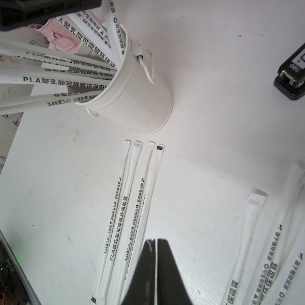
[request] Would you say the straws near (54, 66) is left or right of the gripper?
[reply] left
[request] find the forward offset of the straws near (54, 66) from the fingertips along the tool axis
Give it in millimeters.
[reply] 155 millimeters
[request] The straws near (54, 66) - up or down from the tool axis in the wrist image?
[reply] up
